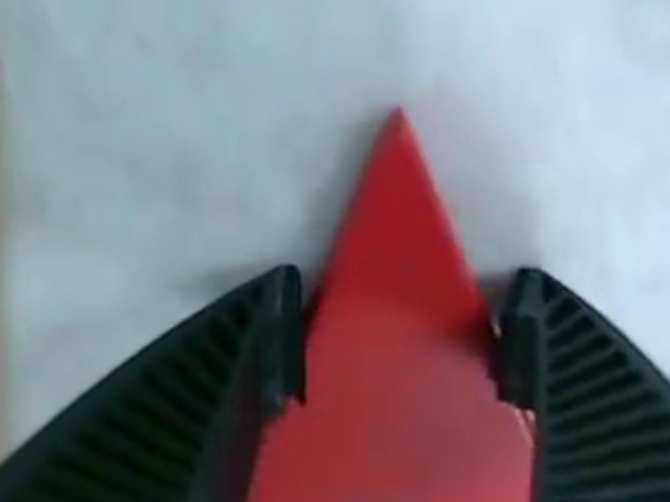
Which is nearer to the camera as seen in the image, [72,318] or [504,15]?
[504,15]

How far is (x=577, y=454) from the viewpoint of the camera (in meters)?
0.091

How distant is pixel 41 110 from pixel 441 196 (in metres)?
0.048

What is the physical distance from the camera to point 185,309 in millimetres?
119

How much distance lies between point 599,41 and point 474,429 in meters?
0.054

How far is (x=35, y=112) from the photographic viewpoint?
0.108m

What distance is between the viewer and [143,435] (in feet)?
0.313

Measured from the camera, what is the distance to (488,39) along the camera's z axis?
100 mm

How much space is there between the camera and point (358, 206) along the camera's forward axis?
0.354 ft

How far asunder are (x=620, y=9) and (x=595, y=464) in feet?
0.156

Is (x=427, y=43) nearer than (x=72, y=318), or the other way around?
(x=427, y=43)

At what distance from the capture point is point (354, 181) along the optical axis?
0.358ft

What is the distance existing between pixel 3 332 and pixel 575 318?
72mm

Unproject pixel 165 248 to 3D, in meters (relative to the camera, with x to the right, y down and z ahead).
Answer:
(-0.021, 0.000, 0.115)

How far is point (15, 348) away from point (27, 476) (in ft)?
0.120

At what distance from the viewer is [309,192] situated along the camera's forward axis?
0.110m

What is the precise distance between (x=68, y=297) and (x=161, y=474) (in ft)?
0.119

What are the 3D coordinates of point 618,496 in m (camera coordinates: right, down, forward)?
(0.026, 0.023, 0.086)

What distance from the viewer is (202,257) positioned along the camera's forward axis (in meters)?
0.115

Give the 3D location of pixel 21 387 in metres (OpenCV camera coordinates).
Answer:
(-0.042, 0.018, 0.127)
